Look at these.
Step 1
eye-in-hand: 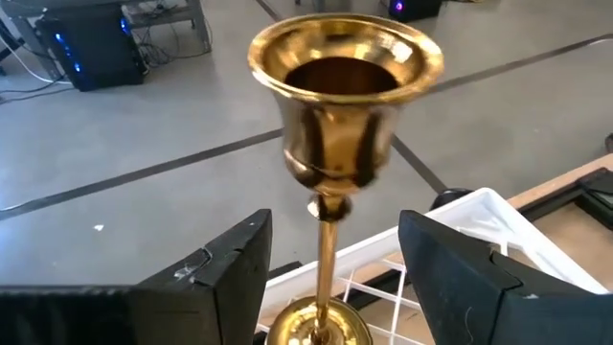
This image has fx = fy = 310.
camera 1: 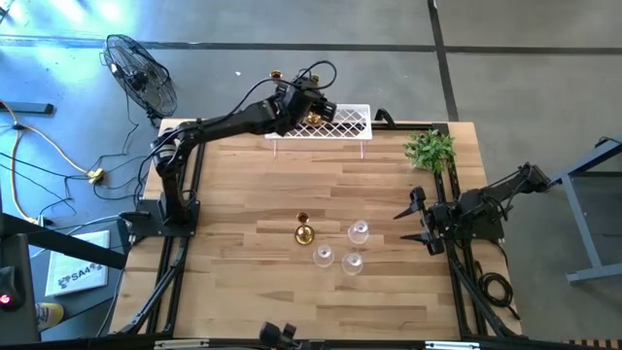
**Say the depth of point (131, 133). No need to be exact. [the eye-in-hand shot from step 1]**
6 feet

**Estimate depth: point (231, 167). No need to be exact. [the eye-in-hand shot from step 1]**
6 feet

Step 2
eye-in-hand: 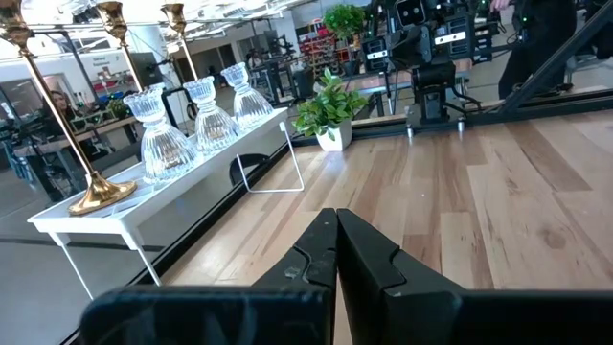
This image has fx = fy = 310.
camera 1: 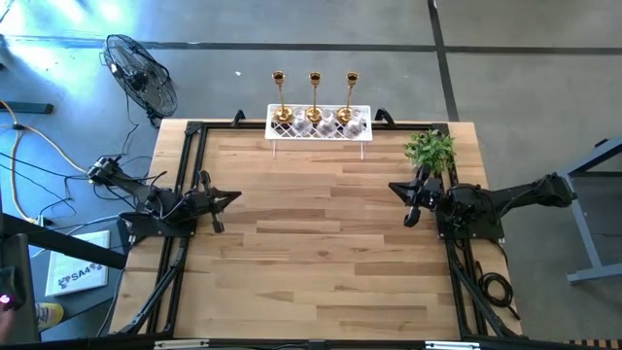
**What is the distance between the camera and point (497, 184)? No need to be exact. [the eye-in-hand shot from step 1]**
5 feet

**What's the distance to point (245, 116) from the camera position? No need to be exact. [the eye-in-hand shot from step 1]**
7 feet

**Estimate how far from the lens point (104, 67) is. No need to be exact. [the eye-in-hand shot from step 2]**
11 feet

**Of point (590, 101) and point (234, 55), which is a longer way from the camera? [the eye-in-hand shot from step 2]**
point (234, 55)

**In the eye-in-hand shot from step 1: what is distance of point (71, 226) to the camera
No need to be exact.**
5 feet

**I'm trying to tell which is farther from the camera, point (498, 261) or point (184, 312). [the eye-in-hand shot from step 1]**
point (498, 261)

